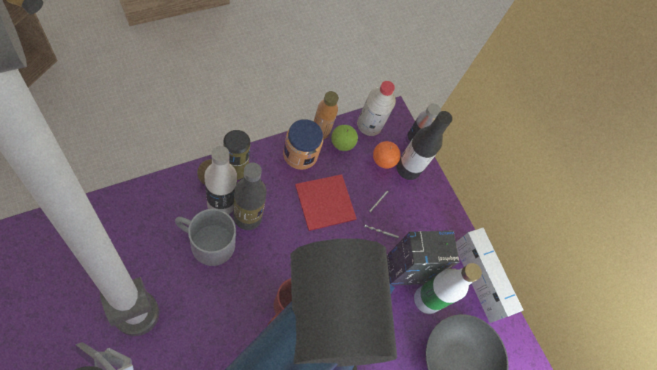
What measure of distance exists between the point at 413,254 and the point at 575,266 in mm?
508

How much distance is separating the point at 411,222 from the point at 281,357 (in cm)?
81.6

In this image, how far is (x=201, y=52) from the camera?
2.073m

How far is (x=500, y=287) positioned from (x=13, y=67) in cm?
93.8

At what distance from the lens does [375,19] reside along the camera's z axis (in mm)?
2293

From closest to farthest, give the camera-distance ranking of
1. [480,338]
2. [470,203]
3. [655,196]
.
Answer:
[655,196]
[480,338]
[470,203]

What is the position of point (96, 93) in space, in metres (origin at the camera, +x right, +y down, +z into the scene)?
(-0.835, -0.329, 1.926)

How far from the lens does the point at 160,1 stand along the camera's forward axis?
201.2 centimetres

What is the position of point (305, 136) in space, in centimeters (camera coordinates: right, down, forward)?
(-4.8, -10.1, 112.2)

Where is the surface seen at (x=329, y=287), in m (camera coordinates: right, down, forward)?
(0.001, 0.076, 0.399)

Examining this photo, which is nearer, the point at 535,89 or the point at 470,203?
the point at 535,89

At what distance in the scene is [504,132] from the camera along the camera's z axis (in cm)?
133.4

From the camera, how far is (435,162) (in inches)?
49.90

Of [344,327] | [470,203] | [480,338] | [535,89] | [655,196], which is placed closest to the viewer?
[344,327]

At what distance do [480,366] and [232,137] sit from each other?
67.9cm

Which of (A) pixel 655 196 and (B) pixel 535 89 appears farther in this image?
(B) pixel 535 89

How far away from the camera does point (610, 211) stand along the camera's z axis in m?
1.105

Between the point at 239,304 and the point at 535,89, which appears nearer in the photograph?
the point at 239,304

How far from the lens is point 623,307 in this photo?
1.157 meters

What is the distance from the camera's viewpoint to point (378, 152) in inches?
47.11

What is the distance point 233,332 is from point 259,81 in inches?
48.96

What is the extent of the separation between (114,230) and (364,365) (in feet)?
1.857

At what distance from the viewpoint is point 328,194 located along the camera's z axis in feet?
3.865
